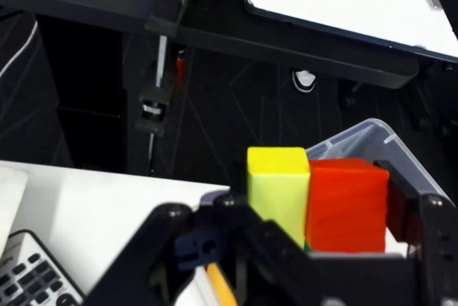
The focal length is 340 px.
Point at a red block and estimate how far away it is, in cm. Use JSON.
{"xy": [347, 201], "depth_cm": 14.3}
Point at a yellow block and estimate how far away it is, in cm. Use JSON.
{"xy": [277, 164], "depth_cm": 14.7}
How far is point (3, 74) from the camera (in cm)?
108.5
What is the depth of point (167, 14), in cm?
20.7
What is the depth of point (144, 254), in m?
0.094
